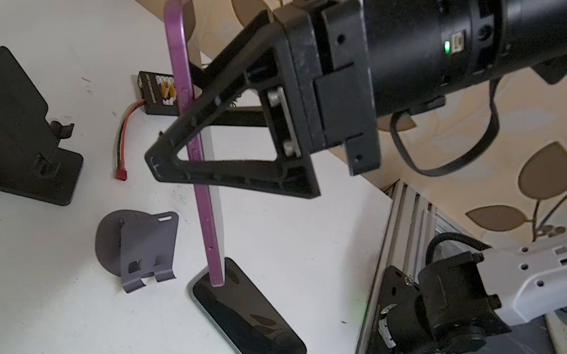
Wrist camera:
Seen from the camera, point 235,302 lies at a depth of 38.4cm.
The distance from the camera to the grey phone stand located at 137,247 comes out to 31.5cm.
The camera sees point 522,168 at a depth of 65.1cm.
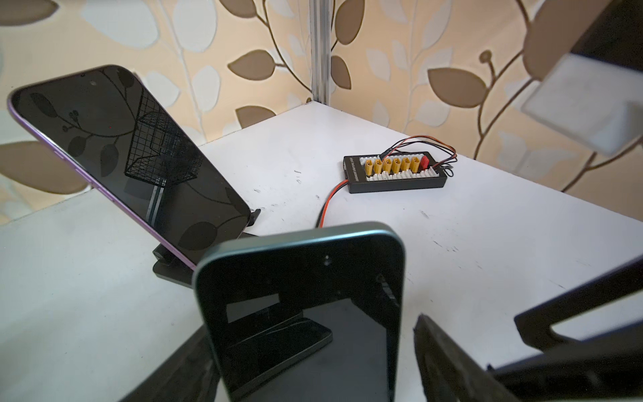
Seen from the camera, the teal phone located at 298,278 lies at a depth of 7.4cm.
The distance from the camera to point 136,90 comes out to 16.6cm.
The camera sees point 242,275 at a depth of 7.1cm.
